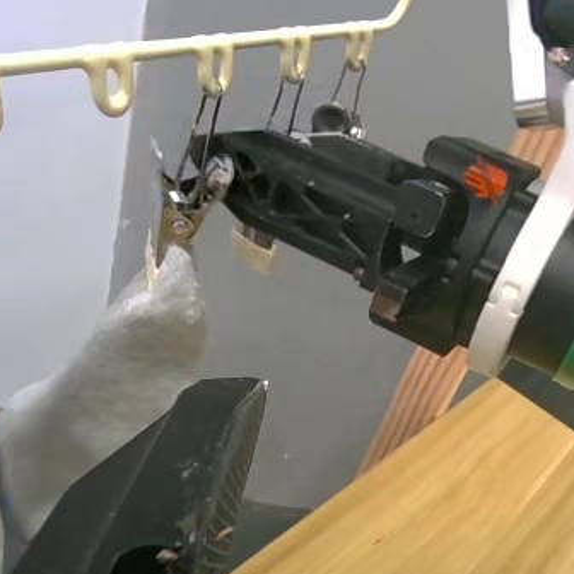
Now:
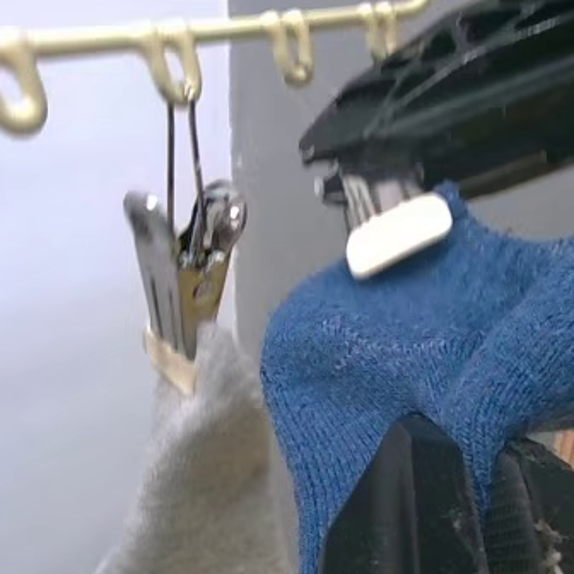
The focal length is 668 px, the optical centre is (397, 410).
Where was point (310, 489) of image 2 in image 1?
moved
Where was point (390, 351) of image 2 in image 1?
moved
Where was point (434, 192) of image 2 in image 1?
moved
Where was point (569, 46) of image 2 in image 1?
moved
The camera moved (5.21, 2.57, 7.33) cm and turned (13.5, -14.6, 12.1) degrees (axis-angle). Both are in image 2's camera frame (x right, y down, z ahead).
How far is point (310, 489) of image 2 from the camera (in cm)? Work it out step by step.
Same point in image 1: it moved, so can't triangulate
Depth by eye ≈ 11.2 cm
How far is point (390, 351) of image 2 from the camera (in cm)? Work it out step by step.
Same point in image 1: it moved, so can't triangulate
Depth by eye ≈ 11.8 cm
